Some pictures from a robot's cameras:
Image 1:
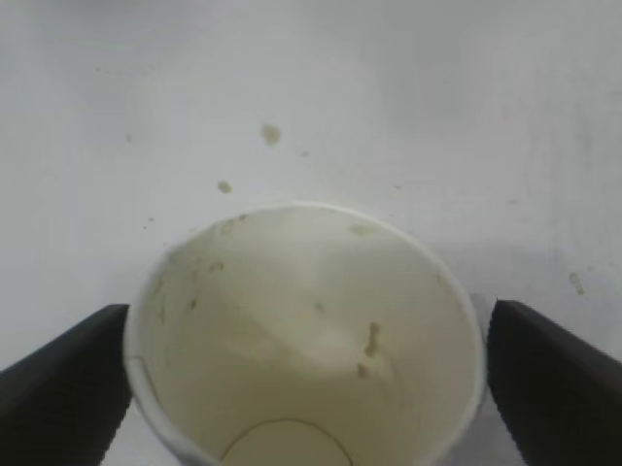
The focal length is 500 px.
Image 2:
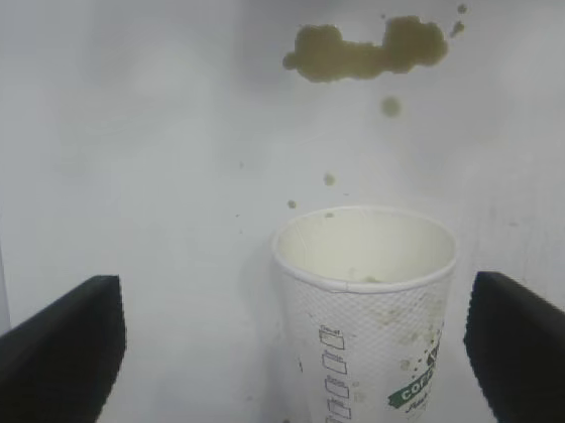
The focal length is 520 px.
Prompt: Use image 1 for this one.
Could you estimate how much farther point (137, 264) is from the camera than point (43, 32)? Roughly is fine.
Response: Approximately 3 centimeters

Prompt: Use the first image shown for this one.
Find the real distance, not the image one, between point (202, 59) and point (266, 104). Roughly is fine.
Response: Approximately 2 centimeters

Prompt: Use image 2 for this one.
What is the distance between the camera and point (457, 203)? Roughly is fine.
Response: Approximately 27 centimeters

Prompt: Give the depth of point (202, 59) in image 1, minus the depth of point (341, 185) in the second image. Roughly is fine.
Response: -14 centimeters

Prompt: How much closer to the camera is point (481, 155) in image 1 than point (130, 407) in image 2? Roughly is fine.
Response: 25 centimeters

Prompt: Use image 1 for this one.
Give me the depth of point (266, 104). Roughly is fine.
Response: Approximately 15 centimeters

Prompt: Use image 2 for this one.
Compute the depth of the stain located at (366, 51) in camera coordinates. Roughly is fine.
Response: Approximately 26 centimeters

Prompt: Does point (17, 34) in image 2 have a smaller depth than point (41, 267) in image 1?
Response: No

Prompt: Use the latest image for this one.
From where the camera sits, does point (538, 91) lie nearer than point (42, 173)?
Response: Yes

